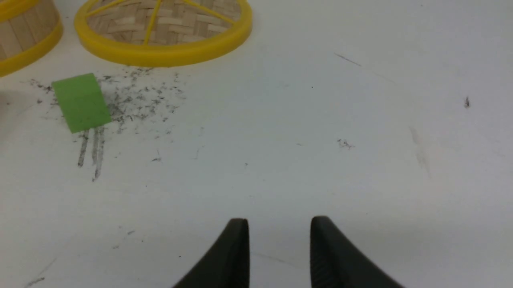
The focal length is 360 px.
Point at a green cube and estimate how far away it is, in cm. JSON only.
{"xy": [79, 95], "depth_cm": 31.1}
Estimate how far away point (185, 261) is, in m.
0.239
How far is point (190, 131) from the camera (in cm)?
33.6
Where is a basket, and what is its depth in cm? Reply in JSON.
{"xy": [148, 33], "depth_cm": 42.3}
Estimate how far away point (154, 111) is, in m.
0.354
